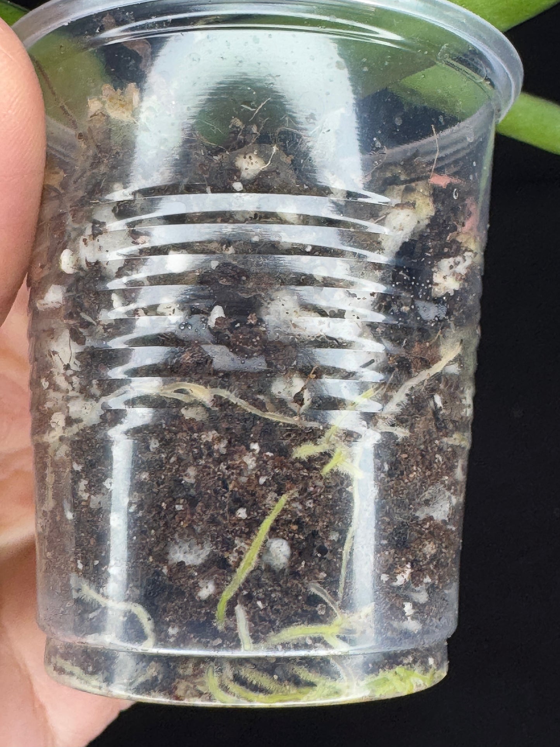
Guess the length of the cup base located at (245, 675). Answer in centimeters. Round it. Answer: 4 centimeters
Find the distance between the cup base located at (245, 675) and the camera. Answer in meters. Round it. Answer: 0.12 meters
